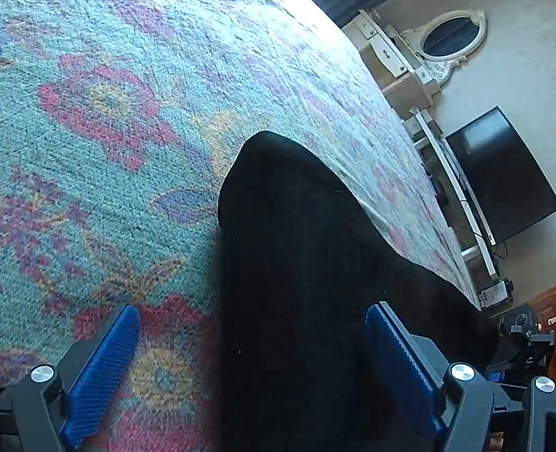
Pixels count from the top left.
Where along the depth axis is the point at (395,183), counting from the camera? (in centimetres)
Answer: Its depth is about 57.2 cm.
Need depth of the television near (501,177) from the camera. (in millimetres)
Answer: Around 1642 mm.
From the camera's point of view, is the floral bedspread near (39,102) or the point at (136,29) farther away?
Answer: I think the point at (136,29).
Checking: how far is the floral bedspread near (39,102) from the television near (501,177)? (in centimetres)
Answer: Roughly 215.0 cm in a straight line.
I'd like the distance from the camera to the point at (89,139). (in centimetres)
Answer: That's 12.4 cm.
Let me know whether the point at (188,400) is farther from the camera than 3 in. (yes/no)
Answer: Yes.
